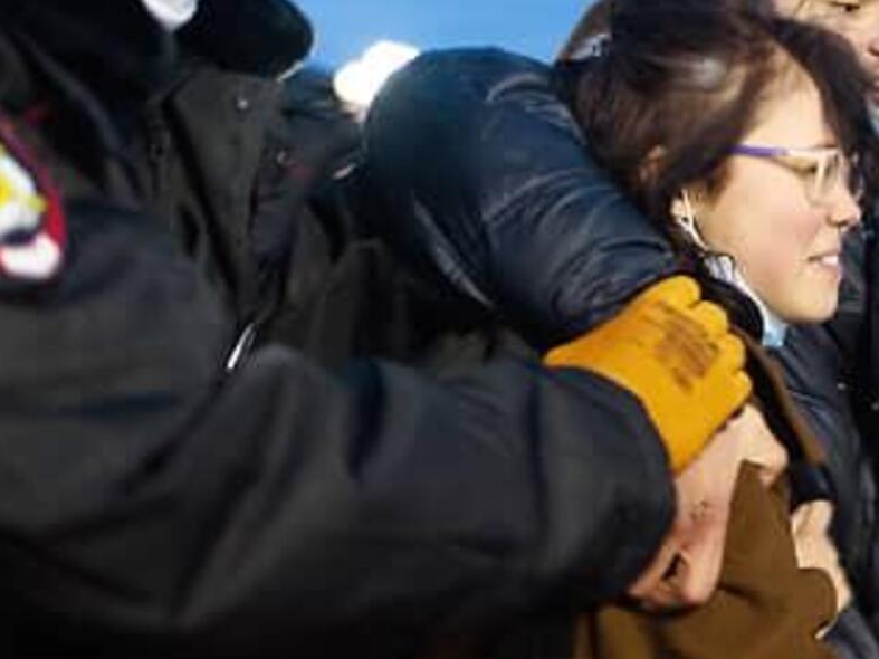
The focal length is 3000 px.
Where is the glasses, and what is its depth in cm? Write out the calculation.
Position in the image: (811, 170)
Opposite edges: (731, 147), (860, 185)
Apparent size = sqrt((860 - 731)**2 + (185 - 147)**2) = 134 px
Actual size ~ 10.4 cm
Distance = focal length * actual size / apparent size = 3000 * 10.4 / 134 = 232.8 cm
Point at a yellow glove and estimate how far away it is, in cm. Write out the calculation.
Position in the image: (668, 364)
Opposite edges: (608, 320), (733, 413)
Apparent size = sqrt((733 - 608)**2 + (413 - 320)**2) = 156 px
Actual size ~ 9.6 cm
Distance = focal length * actual size / apparent size = 3000 * 9.6 / 156 = 184.6 cm
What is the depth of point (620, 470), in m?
1.730
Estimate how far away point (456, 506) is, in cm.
166.5
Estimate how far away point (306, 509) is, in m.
1.624
